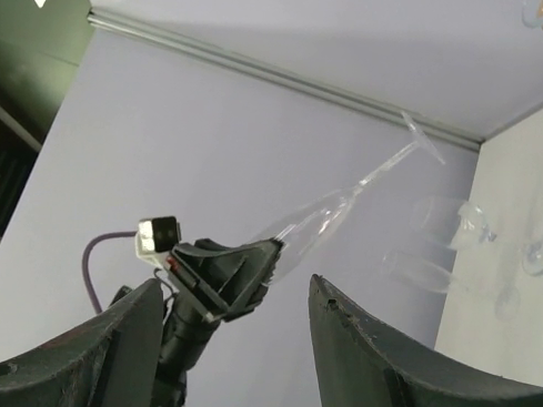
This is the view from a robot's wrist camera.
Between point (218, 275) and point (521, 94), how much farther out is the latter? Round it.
41 cm
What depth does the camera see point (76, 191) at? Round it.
92 cm
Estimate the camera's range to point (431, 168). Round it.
103 cm
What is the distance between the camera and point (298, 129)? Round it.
101 cm
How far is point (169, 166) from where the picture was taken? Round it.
95 cm
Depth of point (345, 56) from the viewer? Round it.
91 cm
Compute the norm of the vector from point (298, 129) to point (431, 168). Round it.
32 cm
